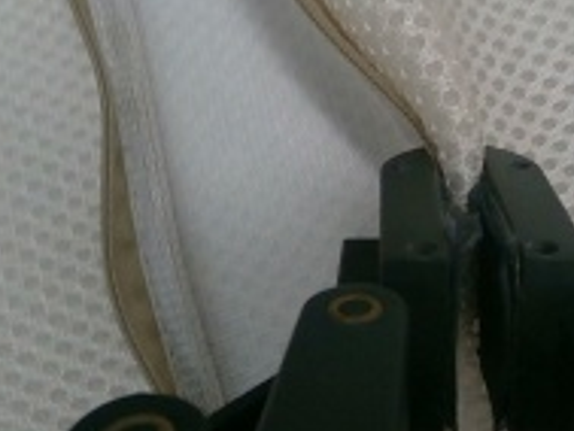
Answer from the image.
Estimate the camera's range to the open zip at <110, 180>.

~13.0 cm

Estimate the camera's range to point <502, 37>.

~12.2 cm

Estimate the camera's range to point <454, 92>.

~9.6 cm

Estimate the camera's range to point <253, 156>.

~11.6 cm

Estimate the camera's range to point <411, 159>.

~9.8 cm

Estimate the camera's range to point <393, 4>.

~9.7 cm

